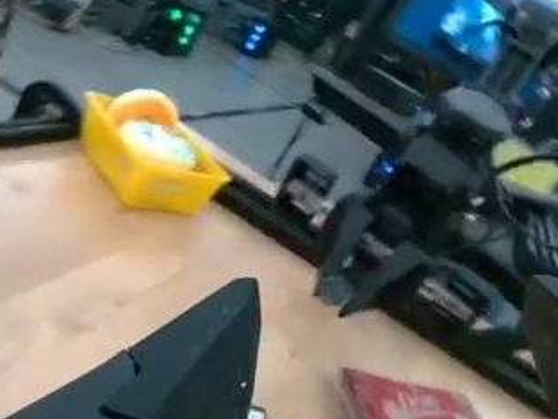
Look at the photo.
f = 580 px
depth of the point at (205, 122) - 3768 mm.
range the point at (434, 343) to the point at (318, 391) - 230 mm.
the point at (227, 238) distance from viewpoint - 628 mm.
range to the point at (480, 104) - 463 mm.
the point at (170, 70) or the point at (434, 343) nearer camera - The point at (434, 343).
